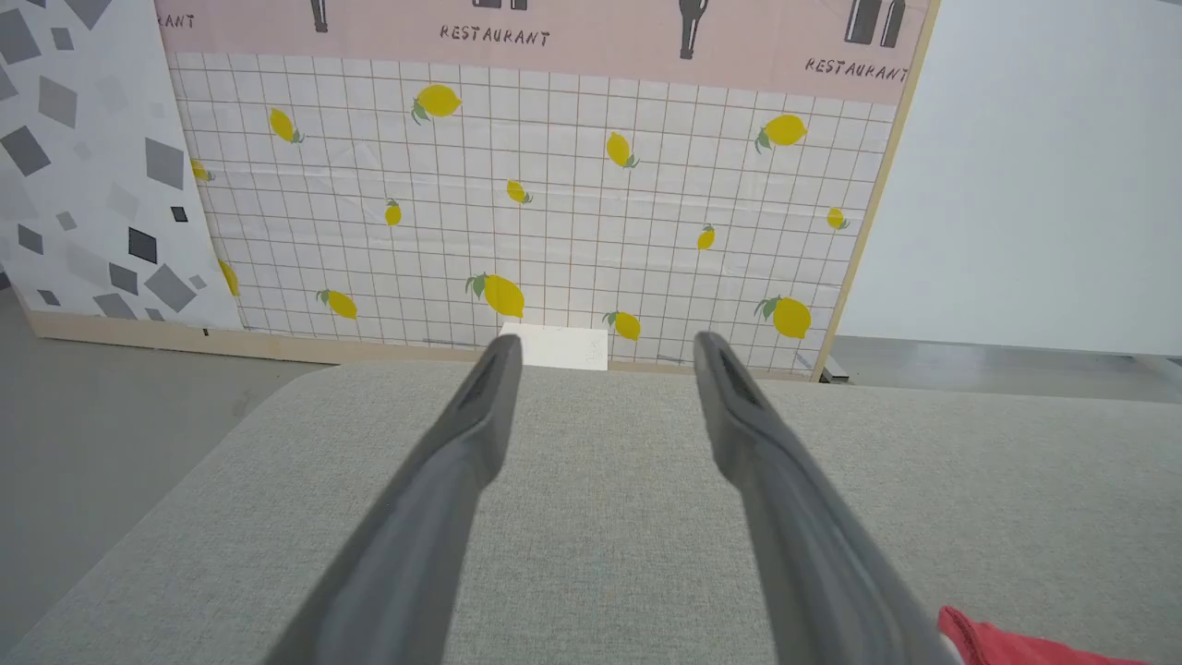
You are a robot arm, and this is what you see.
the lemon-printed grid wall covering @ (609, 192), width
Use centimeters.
My estimate is 46.5 cm.
